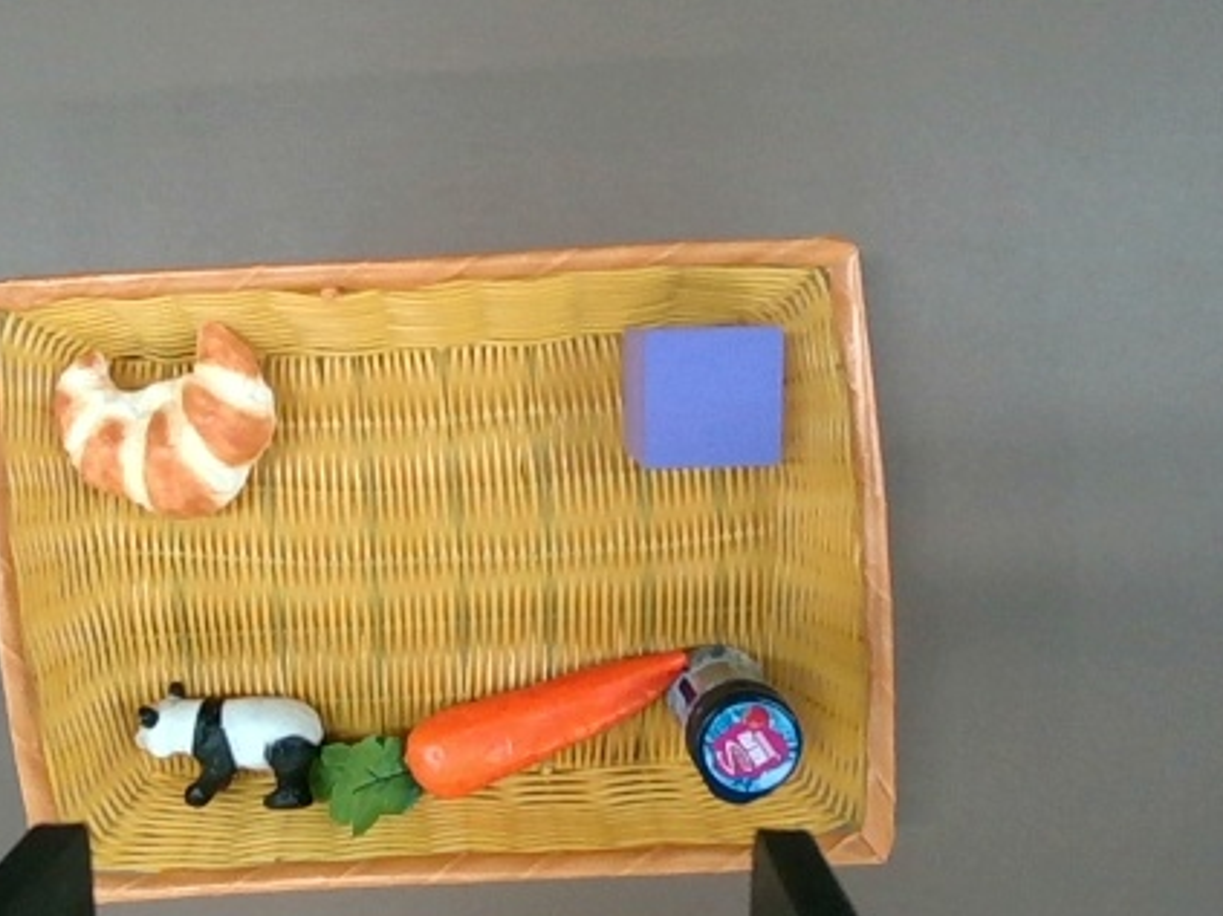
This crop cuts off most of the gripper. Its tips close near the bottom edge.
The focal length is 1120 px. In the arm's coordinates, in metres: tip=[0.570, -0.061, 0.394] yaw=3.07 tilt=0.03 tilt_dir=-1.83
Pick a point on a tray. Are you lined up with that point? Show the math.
Tray: at (446, 533)
Going straight down, the gripper lands at: (468, 551)
Gap right in the picture ≈ -0.011 m
Gap up in the picture ≈ 0.009 m
Picture right, in the arm's axes = (cos(yaw), sin(yaw)) = (cos(3.07), sin(3.07)) = (-0.997, 0.072)
Picture up, in the arm's axes = (-sin(yaw), cos(yaw)) = (-0.072, -0.997)
Move = gap right × picture right + gap up × picture up = -0.011 × (-0.997, 0.072) + 0.009 × (-0.072, -0.997) = (0.010, -0.010) m
Goal = tip + move = (0.570, -0.061) + (0.010, -0.010) = (0.580, -0.071) m
Distance to move = √(0.010² + (-0.010)²) = 0.014 m
Lined up (within 0.02 m)? 0.014 < 0.02, so yes
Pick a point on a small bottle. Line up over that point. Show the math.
Small bottle: at (744, 732)
Going straight down, the gripper lands at: (468, 551)
Gap right in the picture ≈ 0.118 m
Gap up in the picture ≈ -0.070 m
Picture right, in the arm's axes = (cos(yaw), sin(yaw)) = (cos(3.07), sin(3.07)) = (-0.997, 0.072)
Picture up, in the arm's axes = (-sin(yaw), cos(yaw)) = (-0.072, -0.997)
Move = gap right × picture right + gap up × picture up = 0.118 × (-0.997, 0.072) + (-0.070) × (-0.072, -0.997) = (-0.113, 0.078) m
Goal = tip + move = (0.570, -0.061) + (-0.113, 0.078) = (0.457, 0.017) m
Distance to move = √((-0.113)² + 0.078²) = 0.137 m
Already lined up (within 0.02 m)? 0.137 ≥ 0.02, so no
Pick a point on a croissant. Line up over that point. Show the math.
Croissant: at (172, 446)
Going straight down, the gripper lands at: (468, 551)
Gap right in the picture ≈ -0.131 m
Gap up in the picture ≈ 0.056 m
Picture right, in the arm's axes = (cos(yaw), sin(yaw)) = (cos(3.07), sin(3.07)) = (-0.997, 0.072)
Picture up, in the arm's axes = (-sin(yaw), cos(yaw)) = (-0.072, -0.997)
Move = gap right × picture right + gap up × picture up = -0.131 × (-0.997, 0.072) + 0.056 × (-0.072, -0.997) = (0.127, -0.065) m
Goal = tip + move = (0.570, -0.061) + (0.127, -0.065) = (0.697, -0.126) m
Distance to move = √(0.127² + (-0.065)²) = 0.143 m
Already lined up (within 0.02 m)? 0.143 ≥ 0.02, so no
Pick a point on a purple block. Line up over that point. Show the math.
Purple block: at (704, 388)
Going straight down, the gripper lands at: (468, 551)
Gap right in the picture ≈ 0.105 m
Gap up in the picture ≈ 0.078 m
Picture right, in the arm's axes = (cos(yaw), sin(yaw)) = (cos(3.07), sin(3.07)) = (-0.997, 0.072)
Picture up, in the arm's axes = (-sin(yaw), cos(yaw)) = (-0.072, -0.997)
Move = gap right × picture right + gap up × picture up = 0.105 × (-0.997, 0.072) + 0.078 × (-0.072, -0.997) = (-0.110, -0.070) m
Goal = tip + move = (0.570, -0.061) + (-0.110, -0.070) = (0.460, -0.131) m
Distance to move = √((-0.110)² + (-0.070)²) = 0.130 m
Already lined up (within 0.02 m)? 0.130 ≥ 0.02, so no
